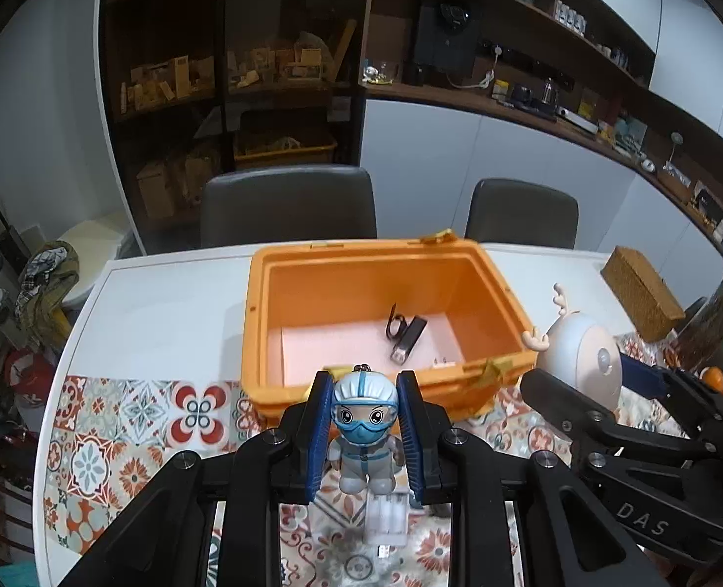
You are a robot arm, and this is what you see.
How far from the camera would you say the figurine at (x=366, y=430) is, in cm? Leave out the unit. 10.3
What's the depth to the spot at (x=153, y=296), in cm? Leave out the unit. 45.9
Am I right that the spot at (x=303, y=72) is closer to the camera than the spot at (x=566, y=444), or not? Nope
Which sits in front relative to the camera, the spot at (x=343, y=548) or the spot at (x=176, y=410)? spot at (x=343, y=548)
